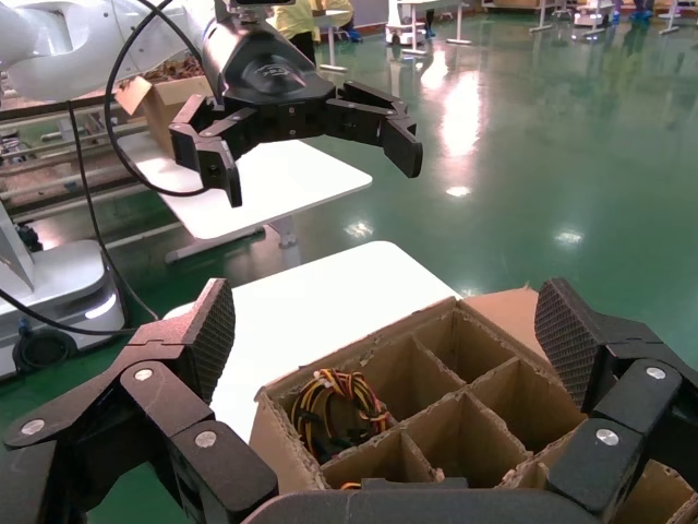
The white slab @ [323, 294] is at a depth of 1052 millimetres.
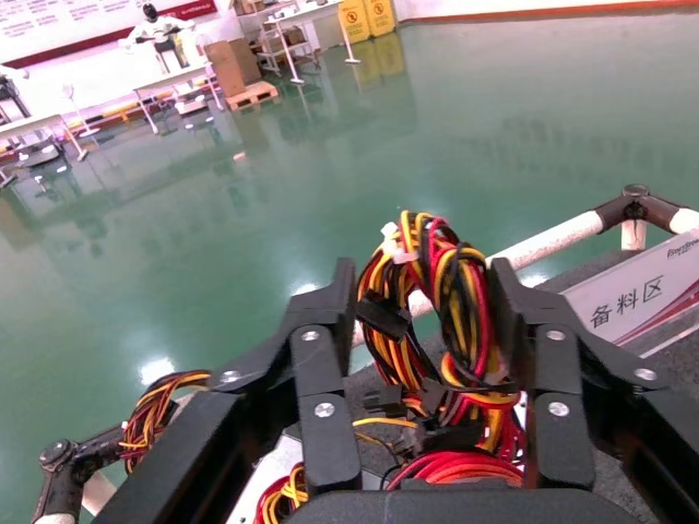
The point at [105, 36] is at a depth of 7838 millimetres.
